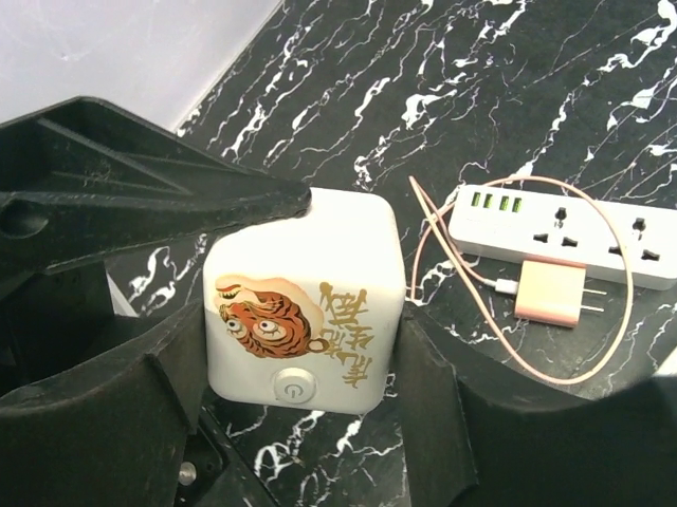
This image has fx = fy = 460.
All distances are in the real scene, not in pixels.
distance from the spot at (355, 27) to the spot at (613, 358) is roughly 421 millimetres
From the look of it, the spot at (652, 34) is 391 millimetres from the camera.
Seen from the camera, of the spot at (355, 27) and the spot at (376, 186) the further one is the spot at (355, 27).
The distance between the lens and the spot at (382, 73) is 484 millimetres.
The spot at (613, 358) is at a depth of 325 millimetres.
